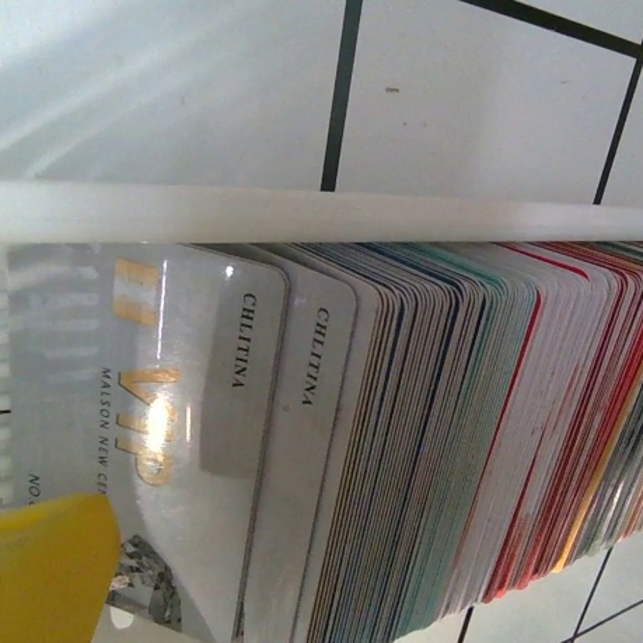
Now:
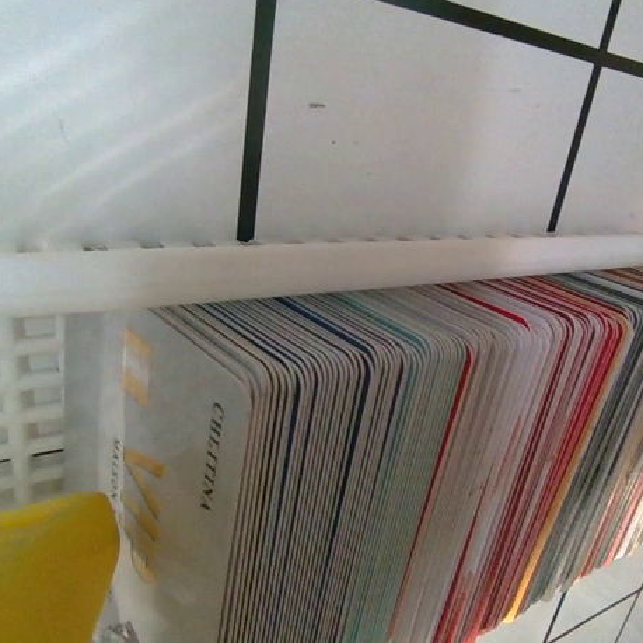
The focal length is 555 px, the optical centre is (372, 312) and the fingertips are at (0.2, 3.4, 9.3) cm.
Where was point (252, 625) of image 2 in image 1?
[345, 533]
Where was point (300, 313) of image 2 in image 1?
[391, 256]
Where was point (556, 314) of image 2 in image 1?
[612, 271]
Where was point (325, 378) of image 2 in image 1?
[424, 304]
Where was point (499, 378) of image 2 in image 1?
[562, 323]
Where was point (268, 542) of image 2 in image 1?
[366, 448]
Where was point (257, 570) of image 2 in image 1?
[354, 473]
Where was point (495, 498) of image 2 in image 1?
[553, 439]
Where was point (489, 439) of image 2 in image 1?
[551, 381]
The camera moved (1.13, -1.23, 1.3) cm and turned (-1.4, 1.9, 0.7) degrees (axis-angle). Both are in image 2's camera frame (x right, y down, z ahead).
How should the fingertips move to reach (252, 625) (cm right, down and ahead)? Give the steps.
Match in image 1: (345, 533)
Lens distortion: small
Corrected for the turn = (345, 533) rotated by (1.4, -1.9, -0.7) degrees = (329, 518)
Disparity in y = 518 - 625 = -107 px
Pixels from centre = 518 - 312 = 206 px
Depth = (focal length · move down - pixels from centre · move ahead) / disparity = (555 · (-1.23) - 206 · 1.3) / (-107) = (-682.65 - 267.8) / (-107) = -950.45 / (-107) = 8.9 cm
Right of the camera = (x - centre x) · depth / focal length = (252 - 372) · 8.9 / 555 = -1.9 cm
Down from the camera = (y - centre y) · depth / focal length = (625 - 312) · 8.9 / 555 = 5.0 cm
Offset = (right, down, depth) - fingertips = (-1.9, 5.0, 8.9) - (0.2, 3.4, 9.3) = (-2.1, 1.6, -0.4) cm
Would the fingertips close on that exact spot? maybe
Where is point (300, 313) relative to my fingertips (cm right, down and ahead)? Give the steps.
Match in image 1: (391, 256)
Lens distortion: small
Corrected for the turn = (391, 256) rotated by (1.4, -1.9, -0.7) degrees = (372, 242)
Disparity in x = 372 - 300 = 72 px
Pixels from centre = 372 - 372 = 0 px
Depth = (focal length · move right - pixels from centre · move ahead) / disparity = (555 · 1.13 - 0 · 1.3) / 72 = (627.15 - 0) / 72 = 627.15 / 72 = 8.7 cm
Right of the camera = (x - centre x) · depth / focal length = (300 - 372) · 8.7 / 555 = -1.1 cm
Down from the camera = (y - centre y) · depth / focal length = (313 - 312) · 8.7 / 555 = 0.0 cm
Offset = (right, down, depth) - fingertips = (-1.1, 0.0, 8.7) - (0.2, 3.4, 9.3) = (-1.3, -3.4, -0.6) cm
Would the fingertips close on that exact spot? no
